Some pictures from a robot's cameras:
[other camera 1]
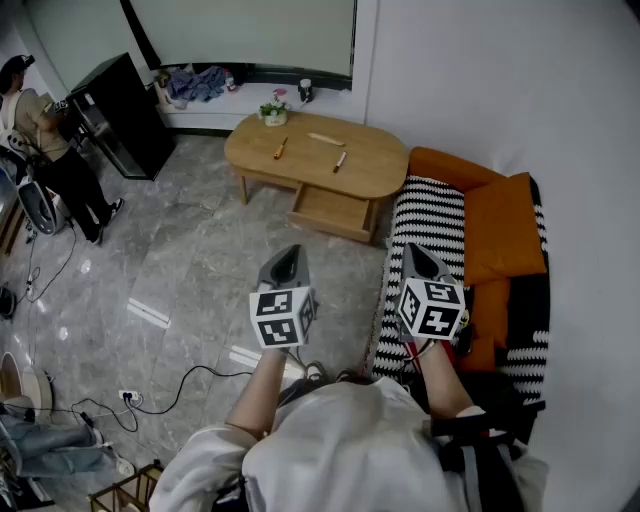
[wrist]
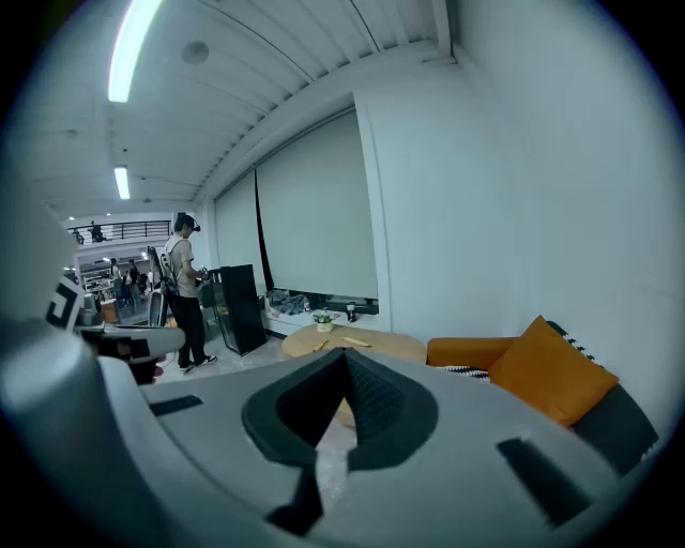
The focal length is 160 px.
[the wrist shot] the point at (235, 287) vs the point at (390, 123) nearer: the point at (390, 123)
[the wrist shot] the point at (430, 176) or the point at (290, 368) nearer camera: the point at (290, 368)
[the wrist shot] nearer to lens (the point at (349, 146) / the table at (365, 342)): the table at (365, 342)
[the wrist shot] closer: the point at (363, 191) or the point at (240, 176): the point at (363, 191)
